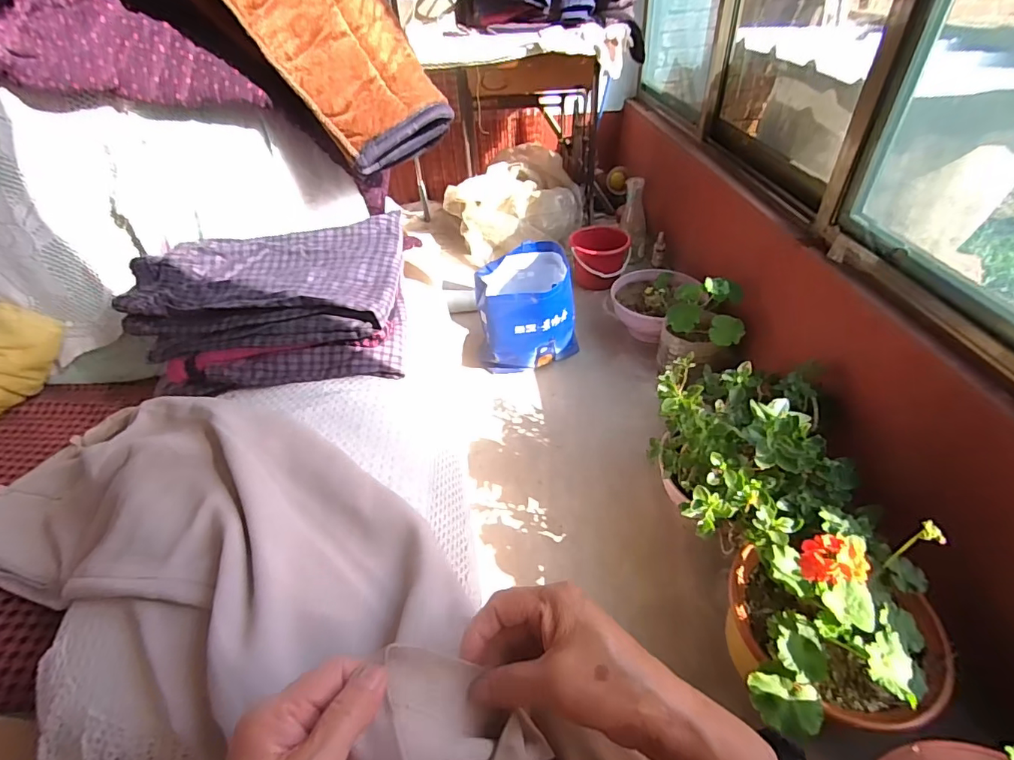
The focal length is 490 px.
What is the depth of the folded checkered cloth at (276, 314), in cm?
62.3
